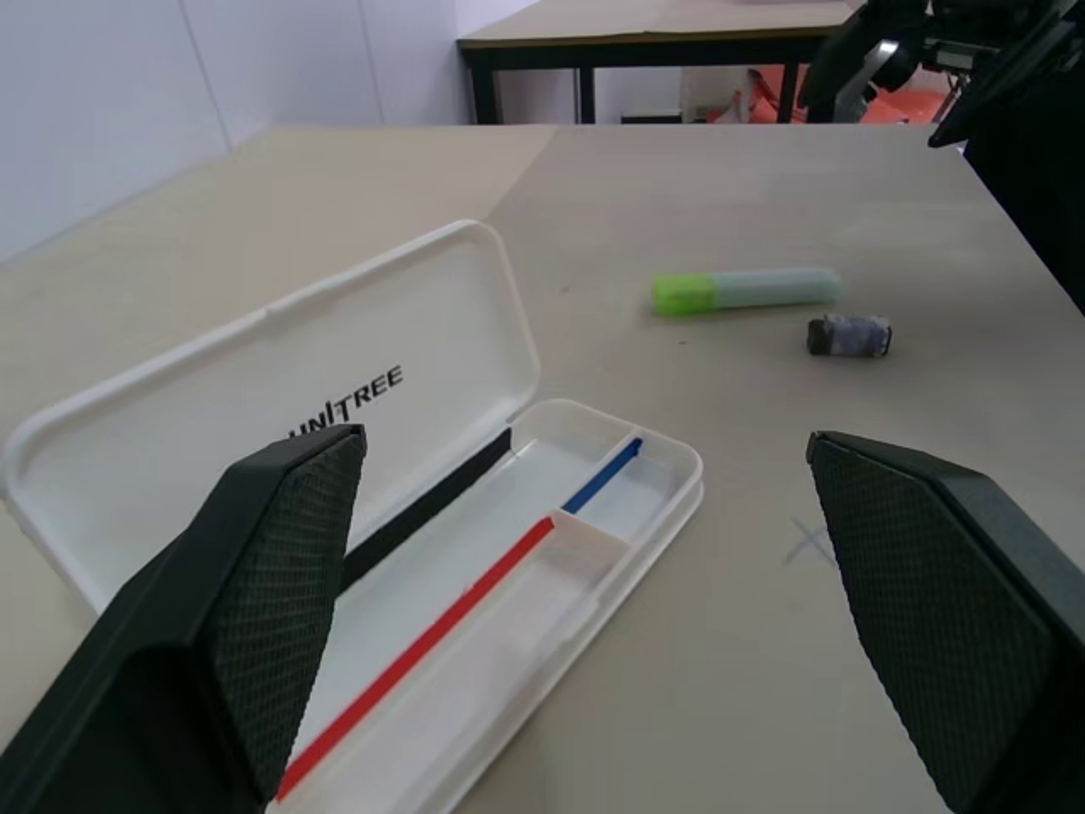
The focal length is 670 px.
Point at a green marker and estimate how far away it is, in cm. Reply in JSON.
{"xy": [680, 295], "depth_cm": 39.3}
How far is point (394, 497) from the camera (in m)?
0.25
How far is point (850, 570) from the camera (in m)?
0.09
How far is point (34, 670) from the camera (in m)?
0.23
